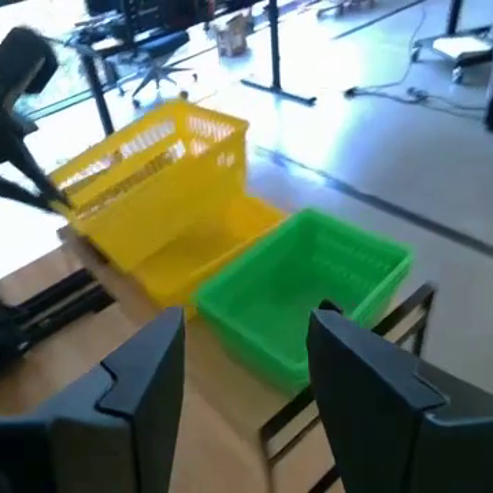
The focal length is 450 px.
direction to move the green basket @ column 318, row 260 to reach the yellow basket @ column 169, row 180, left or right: left
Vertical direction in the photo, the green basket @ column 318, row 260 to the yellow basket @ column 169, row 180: up.
